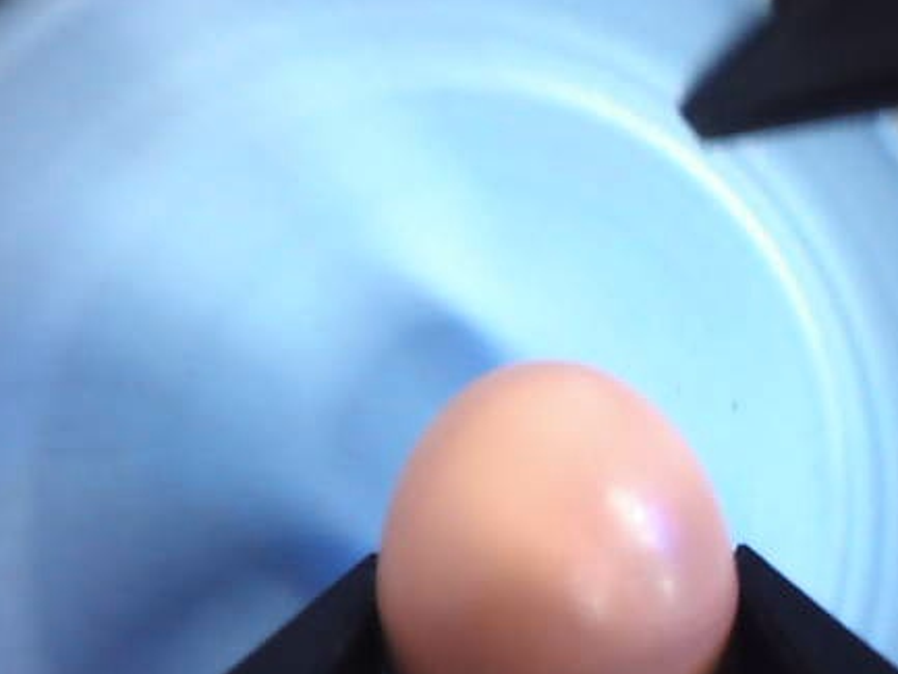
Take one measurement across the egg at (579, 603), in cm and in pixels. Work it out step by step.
Real size: about 3.9 cm
Opposite edges: (378, 603), (735, 603)
Size in pixels = 735 - 378 = 357 px
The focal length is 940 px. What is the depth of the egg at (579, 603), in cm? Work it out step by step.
Depth = focal length * real size / size in pixels = 940 * 3.9 / 357 = 10.3 cm
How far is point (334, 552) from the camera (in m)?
0.17
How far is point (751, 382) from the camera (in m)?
0.19
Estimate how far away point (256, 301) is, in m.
0.17
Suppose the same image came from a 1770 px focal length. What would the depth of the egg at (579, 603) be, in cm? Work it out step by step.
Depth = focal length * real size / size in pixels = 1770 * 3.9 / 357 = 19.3 cm
